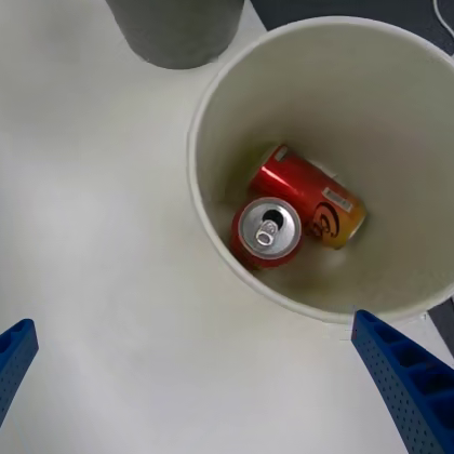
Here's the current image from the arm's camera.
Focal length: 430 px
- What does the red can measure across in centimeters? Tell me briefly.
- Around 6.0cm, I'd say.
